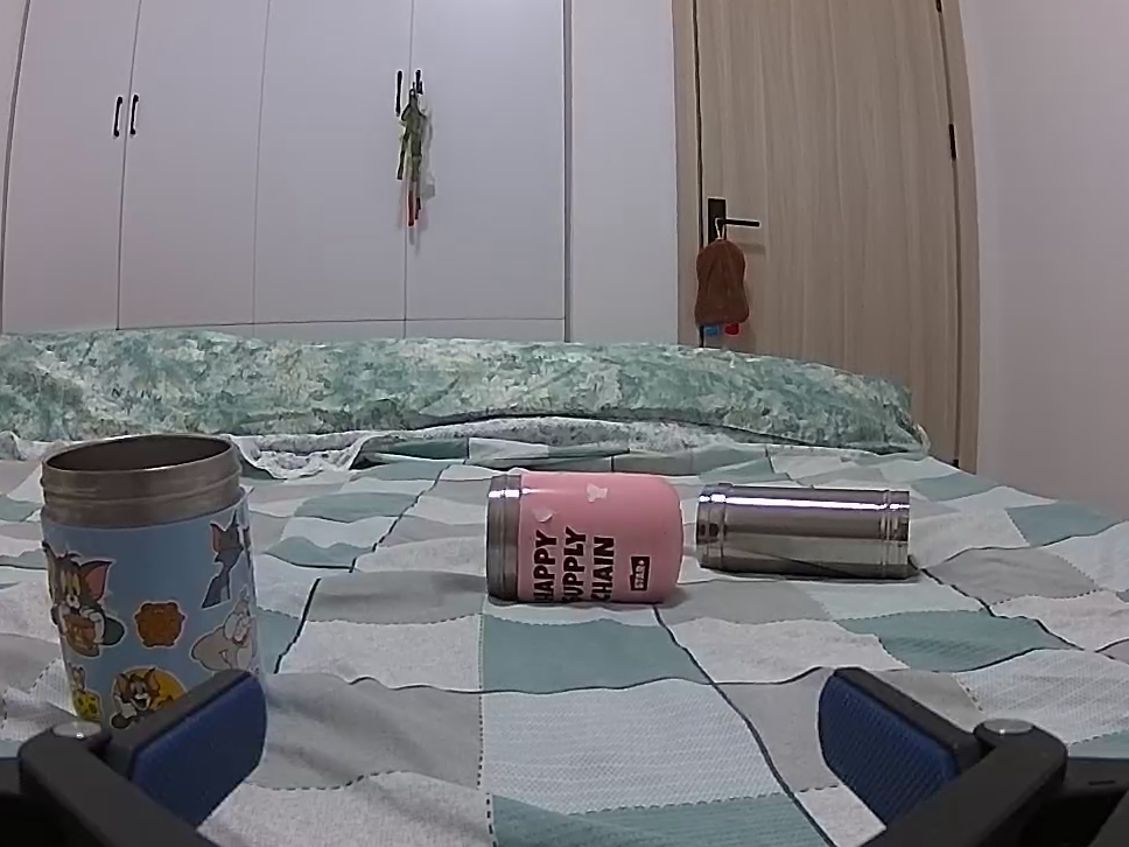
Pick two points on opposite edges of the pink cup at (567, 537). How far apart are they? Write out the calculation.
True span: about 11.6 cm
Opposite edges: (485, 536), (682, 539)
Span in the image = sqrt((682 - 485)^2 + (539 - 536)^2) = 197 px
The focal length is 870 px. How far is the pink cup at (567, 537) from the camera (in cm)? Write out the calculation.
Depth = focal length * true span / span in the image = 870 * 11.6 / 197 = 51.2 cm
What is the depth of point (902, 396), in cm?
130.7
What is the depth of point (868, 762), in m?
0.121
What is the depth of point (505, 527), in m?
0.504
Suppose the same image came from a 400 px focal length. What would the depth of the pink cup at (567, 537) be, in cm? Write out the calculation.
Depth = focal length * true span / span in the image = 400 * 11.6 / 197 = 23.6 cm
